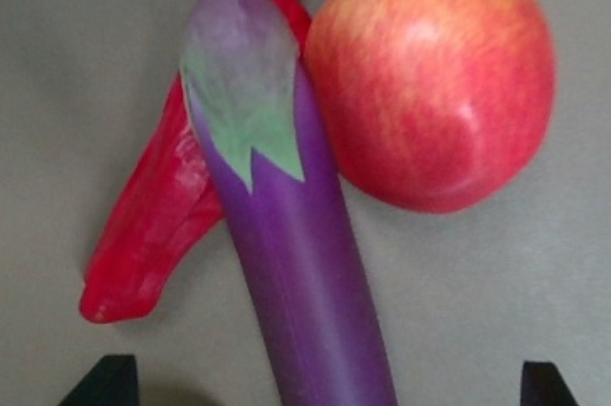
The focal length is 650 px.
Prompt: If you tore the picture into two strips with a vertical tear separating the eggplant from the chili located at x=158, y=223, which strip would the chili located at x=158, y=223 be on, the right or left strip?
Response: left

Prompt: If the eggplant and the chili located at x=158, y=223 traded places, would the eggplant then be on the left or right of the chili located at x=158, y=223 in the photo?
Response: left

